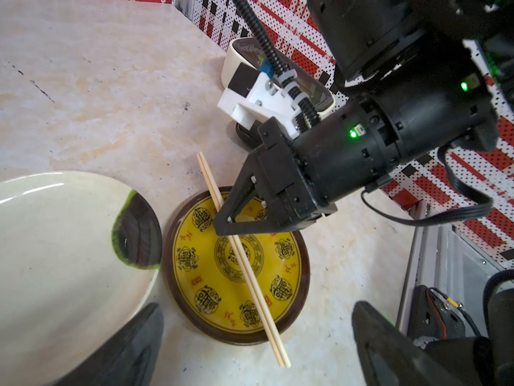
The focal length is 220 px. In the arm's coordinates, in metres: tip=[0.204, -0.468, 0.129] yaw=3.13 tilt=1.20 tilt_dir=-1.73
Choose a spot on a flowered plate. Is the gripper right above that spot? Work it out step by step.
Flowered plate: pixel (28, 267)
Going straight down, the gripper lands at: (205, 348)
Error right in the image: about -0.140 m
Error up in the image: about 0.041 m
Image right, in the arm's axes = (cos(yaw), sin(yaw)) = (cos(3.13), sin(3.13)) = (-1.000, 0.012)
Image up, in the arm's axes = (-sin(yaw), cos(yaw)) = (-0.012, -1.000)
Move = error right * image right + error up * image up = -0.140 * (-1.000, 0.012) + 0.041 * (-0.012, -1.000) = (0.140, -0.043) m
Target = tip + move = (0.204, -0.468) + (0.140, -0.043) = (0.344, -0.511) m
Length of the move = sqrt(0.140^2 + (-0.043)^2) = 0.146 m
Lined up (within 0.02 m)? 0.146 >= 0.02, so no
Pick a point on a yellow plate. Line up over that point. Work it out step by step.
Yellow plate: pixel (292, 240)
Going straight down, the gripper lands at: (205, 348)
Error right in the image: about 0.084 m
Error up in the image: about 0.101 m
Image right, in the arm's axes = (cos(yaw), sin(yaw)) = (cos(3.13), sin(3.13)) = (-1.000, 0.012)
Image up, in the arm's axes = (-sin(yaw), cos(yaw)) = (-0.012, -1.000)
Move = error right * image right + error up * image up = 0.084 * (-1.000, 0.012) + 0.101 * (-0.012, -1.000) = (-0.085, -0.100) m
Target = tip + move = (0.204, -0.468) + (-0.085, -0.100) = (0.119, -0.568) m
Length of the move = sqrt((-0.085)^2 + (-0.100)^2) = 0.131 m
Already lined up (within 0.02 m)? 0.131 >= 0.02, so no
